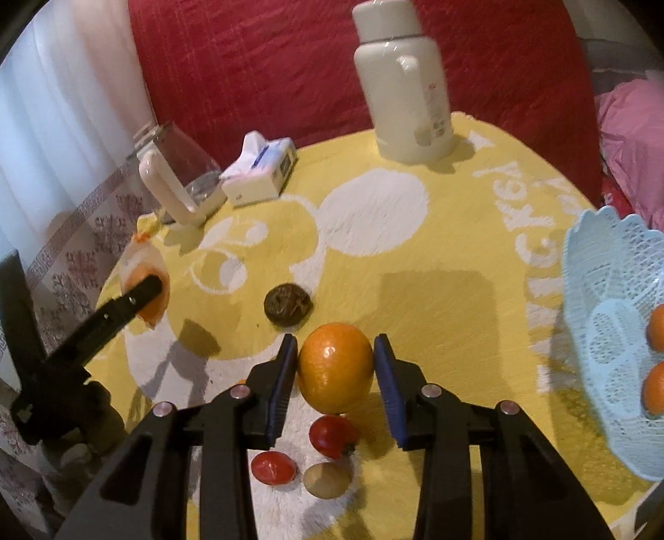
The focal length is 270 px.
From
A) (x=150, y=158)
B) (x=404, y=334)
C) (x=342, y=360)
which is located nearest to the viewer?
(x=342, y=360)

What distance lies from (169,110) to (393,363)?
45.93 inches

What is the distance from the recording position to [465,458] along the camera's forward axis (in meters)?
0.045

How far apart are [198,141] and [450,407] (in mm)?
1098

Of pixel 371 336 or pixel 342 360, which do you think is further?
pixel 371 336

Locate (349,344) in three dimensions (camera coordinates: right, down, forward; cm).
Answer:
(0.7, 3.2, 11.0)

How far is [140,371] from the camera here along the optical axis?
0.801 feet

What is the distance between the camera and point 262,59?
652mm

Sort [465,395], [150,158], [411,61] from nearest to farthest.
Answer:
[465,395] → [411,61] → [150,158]

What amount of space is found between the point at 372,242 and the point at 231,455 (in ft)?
0.771

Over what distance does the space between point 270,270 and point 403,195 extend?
0.572 ft

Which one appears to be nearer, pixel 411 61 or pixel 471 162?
pixel 411 61

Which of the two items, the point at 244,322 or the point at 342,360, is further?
the point at 244,322

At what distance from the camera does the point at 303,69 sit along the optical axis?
668mm

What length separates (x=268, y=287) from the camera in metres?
0.267

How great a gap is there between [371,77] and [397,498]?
42.3cm

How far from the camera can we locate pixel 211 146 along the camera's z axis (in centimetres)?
85.6

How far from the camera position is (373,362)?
0.111 meters

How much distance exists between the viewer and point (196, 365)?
0.228 meters

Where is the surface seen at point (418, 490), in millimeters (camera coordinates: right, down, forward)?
(52, 132, 112)

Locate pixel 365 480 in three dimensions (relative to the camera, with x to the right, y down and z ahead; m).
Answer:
(0.021, 0.132, 0.126)

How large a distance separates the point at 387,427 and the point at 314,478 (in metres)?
0.058

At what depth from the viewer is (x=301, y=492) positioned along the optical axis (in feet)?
0.424
